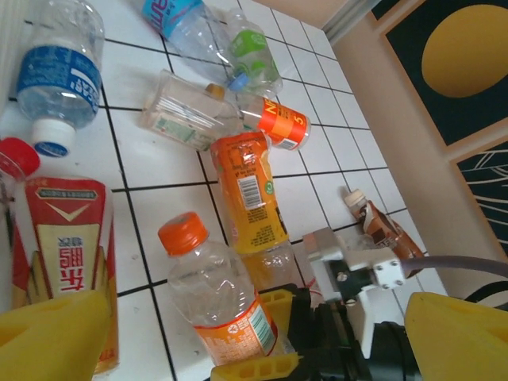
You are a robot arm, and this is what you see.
Q1. What is the vertical displacement of the bottle at pixel column 59, row 81 from the gripper axis in the gripper frame?
A: down: 40 millimetres
B: up: 40 millimetres
A1. B

